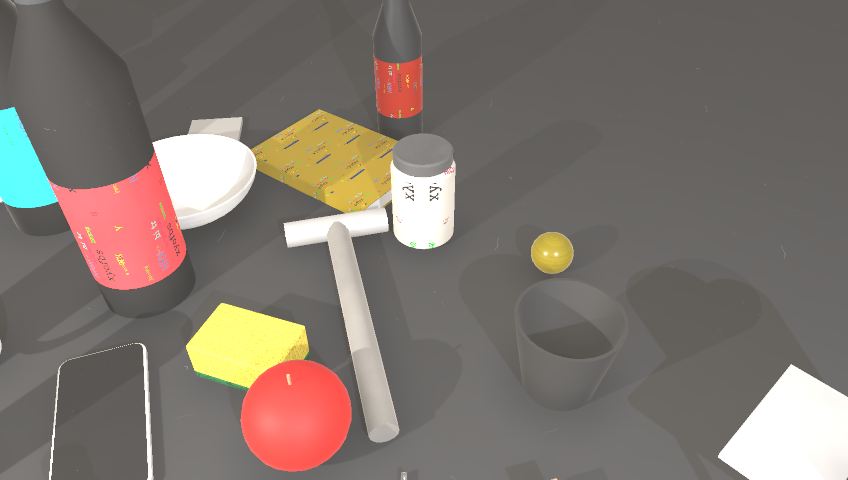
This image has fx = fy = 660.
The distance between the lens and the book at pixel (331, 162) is 80 cm.
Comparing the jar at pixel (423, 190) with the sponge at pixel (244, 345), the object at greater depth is the jar.
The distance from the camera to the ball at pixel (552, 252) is 65 cm.
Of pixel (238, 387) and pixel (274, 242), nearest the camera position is pixel (238, 387).
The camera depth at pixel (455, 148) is 86 cm.
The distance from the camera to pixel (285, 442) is 47 cm.
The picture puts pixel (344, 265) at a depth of 65 cm.
